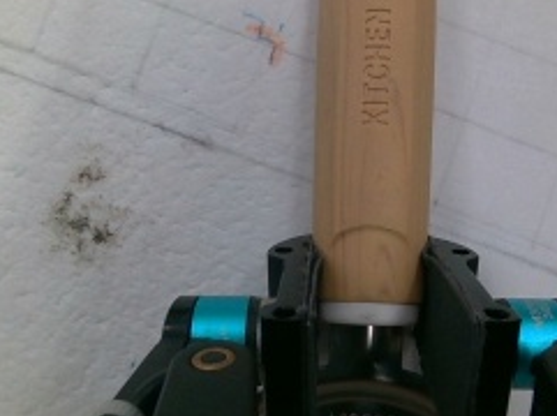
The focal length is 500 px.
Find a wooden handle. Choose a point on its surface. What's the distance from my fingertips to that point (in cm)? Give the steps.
Where the fingertips would meet: pixel (361, 289), depth ≈ 11.4 cm
Wooden handle: pixel (375, 65), depth ≈ 8.2 cm
Ahead = object depth - fingertip depth = 8.2 - 11.4 = -3.2 cm
Right of the fingertips ≈ 0.0 cm
Down from the fingertips ≈ -3.9 cm
Total distance = sqrt(ahead^2 + right^2 + down^2) = sqrt((-3.2)^2 + 0.0^2 + (-3.9)^2) = 5.0 cm
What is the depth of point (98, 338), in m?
0.11
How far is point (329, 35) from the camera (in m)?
0.09
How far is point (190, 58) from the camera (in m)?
0.11
